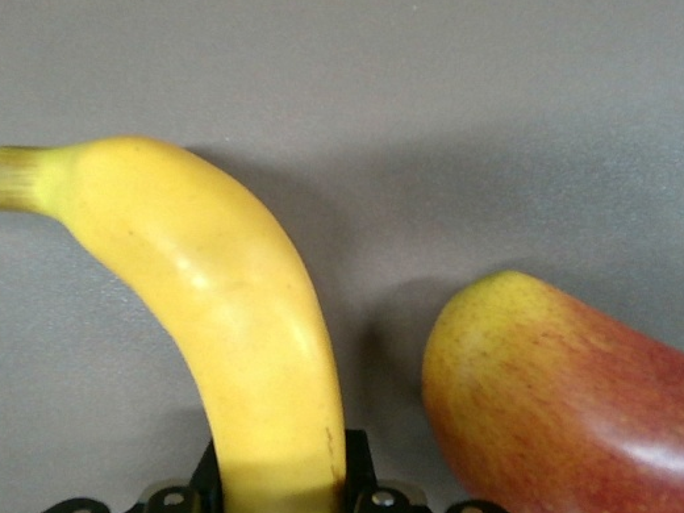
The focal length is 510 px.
Of point <576, 404> and point <682, 32>, the one with the larger depth is point <682, 32>.
The z-distance from the camera to point <584, 216> is 162 mm.
The camera is separated from point <212, 342> by 119 mm.
The distance between the lens and point <225, 512> is 126 mm.
Seen from the camera, point <172, 87> lies at a depth of 160 mm.
